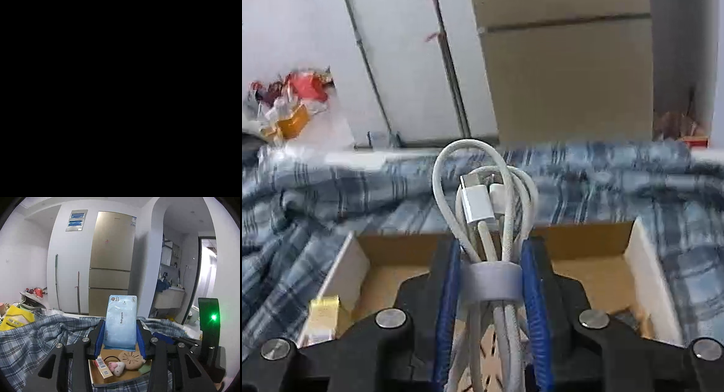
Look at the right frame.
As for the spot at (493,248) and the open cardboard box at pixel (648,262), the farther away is the open cardboard box at pixel (648,262).
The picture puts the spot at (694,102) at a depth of 1.32 meters.
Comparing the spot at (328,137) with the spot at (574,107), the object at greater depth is the spot at (328,137).
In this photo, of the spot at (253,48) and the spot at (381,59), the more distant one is the spot at (253,48).
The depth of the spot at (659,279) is 0.23 meters.
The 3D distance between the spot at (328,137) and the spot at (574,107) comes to 1.78 meters.
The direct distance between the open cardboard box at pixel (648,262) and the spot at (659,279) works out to 0.02 meters.
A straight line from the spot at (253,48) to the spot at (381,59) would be 1.71 meters long.
